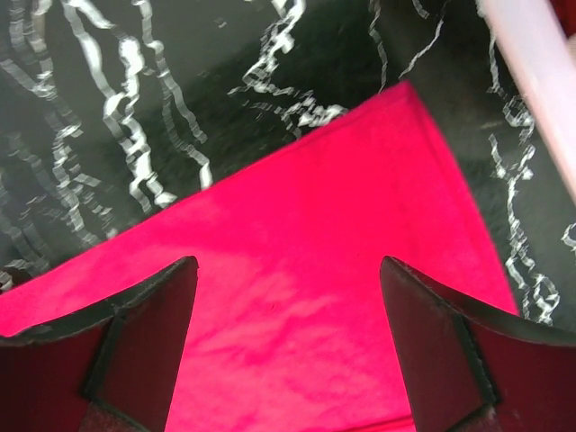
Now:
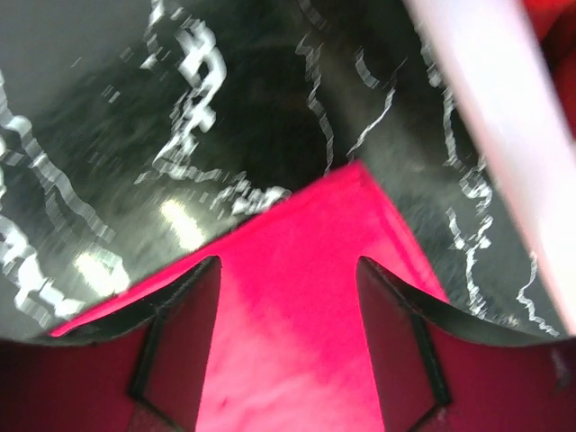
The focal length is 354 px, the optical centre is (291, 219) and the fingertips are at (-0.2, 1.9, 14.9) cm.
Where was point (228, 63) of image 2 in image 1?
out of view
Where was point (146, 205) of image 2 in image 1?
[233, 114]
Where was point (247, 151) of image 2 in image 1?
[315, 72]
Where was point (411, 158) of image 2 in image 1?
[455, 82]
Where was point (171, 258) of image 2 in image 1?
[246, 162]
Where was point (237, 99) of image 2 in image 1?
[311, 27]
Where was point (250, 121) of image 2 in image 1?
[320, 47]
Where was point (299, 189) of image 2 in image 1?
[355, 107]
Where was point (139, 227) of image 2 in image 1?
[225, 133]
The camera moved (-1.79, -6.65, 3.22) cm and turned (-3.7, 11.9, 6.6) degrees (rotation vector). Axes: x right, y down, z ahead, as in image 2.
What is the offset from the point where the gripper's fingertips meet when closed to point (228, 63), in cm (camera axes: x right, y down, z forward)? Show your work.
In image 1: out of view, so can't triangulate
Depth ≈ 15.1 cm
Right of the camera = (x − centre x) × depth ÷ focal length = (228 − 291) × 15.1 ÷ 354 = -2.7 cm
Down from the camera = (y − centre y) × depth ÷ focal length = (63 − 219) × 15.1 ÷ 354 = -6.7 cm
From the fingertips = (right, down, depth) − fingertips = (-2.7, -6.7, 15.1) − (-0.2, 1.9, 14.9) = (-2.5, -8.6, 0.2) cm
Between the fingers? no
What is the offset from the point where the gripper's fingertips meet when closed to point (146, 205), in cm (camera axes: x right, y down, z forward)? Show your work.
In image 1: (233, 114)
Lens distortion: small
With the camera's turn undone = (233, 114) rotated by (3.7, -11.9, -6.6) degrees = (137, 94)
Parallax in y = 94 − 205 = -111 px
Pixels from centre = 94 − 219 = -125 px
Depth = (focal length × move down − pixels from centre × move ahead) ÷ parallax = (354 × (-6.65) − (-125) × 3.22) ÷ (-111) = (-2354.1 − (-402.5)) ÷ (-111) = -1951.6 ÷ (-111) = 17.6 cm
Right of the camera = (x − centre x) × depth ÷ focal length = (146 − 291) × 17.6 ÷ 354 = -7.2 cm
Down from the camera = (y − centre y) × depth ÷ focal length = (205 − 219) × 17.6 ÷ 354 = -0.7 cm
From the fingertips = (right, down, depth) − fingertips = (-7.2, -0.7, 17.6) − (-0.2, 1.9, 14.9) = (-7.0, -2.6, 2.7) cm
Between the fingers? no
